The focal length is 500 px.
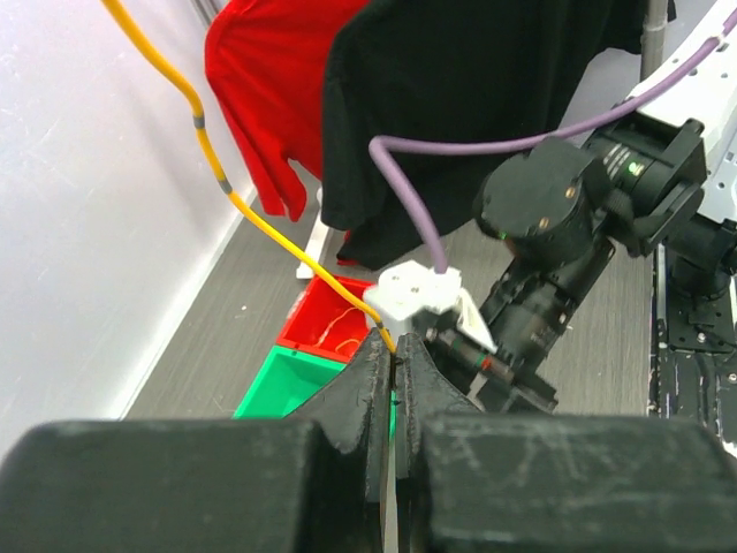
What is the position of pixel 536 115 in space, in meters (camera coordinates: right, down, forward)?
(0.235, -0.225, 0.683)

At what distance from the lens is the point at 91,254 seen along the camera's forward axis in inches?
28.50

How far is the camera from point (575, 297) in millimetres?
327

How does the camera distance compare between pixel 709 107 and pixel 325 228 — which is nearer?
pixel 709 107

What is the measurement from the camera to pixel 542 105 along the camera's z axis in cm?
66.9

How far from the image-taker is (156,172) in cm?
81.2

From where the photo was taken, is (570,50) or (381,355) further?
(570,50)

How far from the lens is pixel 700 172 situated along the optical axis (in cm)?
31.8

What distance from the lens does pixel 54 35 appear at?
656 mm

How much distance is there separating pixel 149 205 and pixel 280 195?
227 mm

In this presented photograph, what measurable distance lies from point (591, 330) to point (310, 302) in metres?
0.38

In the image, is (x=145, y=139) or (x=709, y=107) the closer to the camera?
(x=709, y=107)

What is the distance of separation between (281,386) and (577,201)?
50.0cm

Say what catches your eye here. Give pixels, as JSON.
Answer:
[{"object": "yellow cable", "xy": [210, 154]}]

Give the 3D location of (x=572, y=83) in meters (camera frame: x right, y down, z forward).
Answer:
(0.281, -0.265, 0.666)

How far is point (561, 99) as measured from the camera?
2.231 feet

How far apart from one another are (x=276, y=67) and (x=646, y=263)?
55.0 cm

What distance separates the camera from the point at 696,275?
1.852 feet
